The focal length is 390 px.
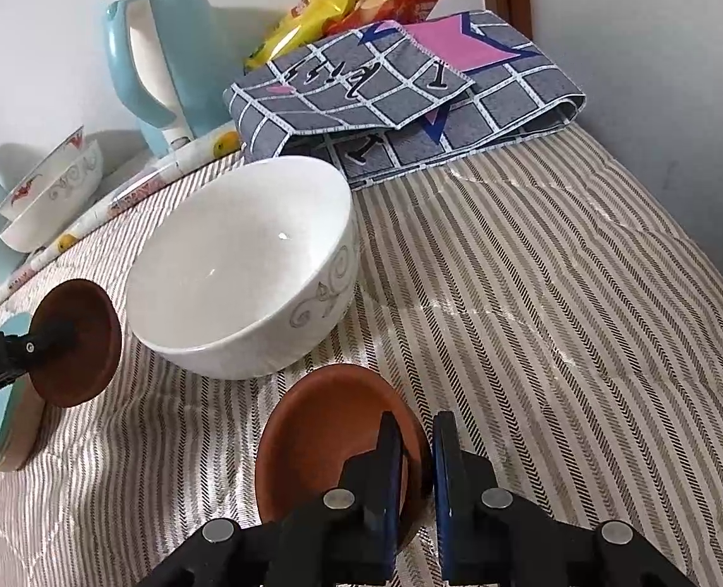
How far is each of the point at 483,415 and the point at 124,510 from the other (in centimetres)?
19.9

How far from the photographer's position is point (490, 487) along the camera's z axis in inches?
2.90

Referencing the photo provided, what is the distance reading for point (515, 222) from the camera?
21.1 centimetres

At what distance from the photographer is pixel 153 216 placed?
1.129 feet

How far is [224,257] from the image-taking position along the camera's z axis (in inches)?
8.40

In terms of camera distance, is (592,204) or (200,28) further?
(200,28)

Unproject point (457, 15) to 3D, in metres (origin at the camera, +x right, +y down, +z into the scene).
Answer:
(0.082, -0.278, 0.305)

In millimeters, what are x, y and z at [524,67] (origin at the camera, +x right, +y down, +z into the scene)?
(122, -184, 252)

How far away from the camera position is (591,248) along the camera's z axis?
18.7 cm

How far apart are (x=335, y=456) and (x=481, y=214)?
165 mm

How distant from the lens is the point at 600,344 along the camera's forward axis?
0.152 meters

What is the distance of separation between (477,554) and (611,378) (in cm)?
12.3

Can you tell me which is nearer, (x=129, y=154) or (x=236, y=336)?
(x=236, y=336)

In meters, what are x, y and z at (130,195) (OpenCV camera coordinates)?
(-0.255, -0.110, 0.362)

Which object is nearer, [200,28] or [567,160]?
[567,160]

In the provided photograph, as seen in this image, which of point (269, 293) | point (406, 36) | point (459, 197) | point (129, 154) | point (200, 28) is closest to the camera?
point (269, 293)

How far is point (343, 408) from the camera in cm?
11.9

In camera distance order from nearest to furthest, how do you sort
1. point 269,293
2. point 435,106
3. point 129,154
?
point 269,293, point 435,106, point 129,154

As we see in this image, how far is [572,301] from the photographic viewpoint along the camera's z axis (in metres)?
0.170

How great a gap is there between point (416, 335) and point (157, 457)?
157mm

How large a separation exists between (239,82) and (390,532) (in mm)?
369

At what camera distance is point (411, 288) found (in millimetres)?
200

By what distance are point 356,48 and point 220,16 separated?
27.8 centimetres
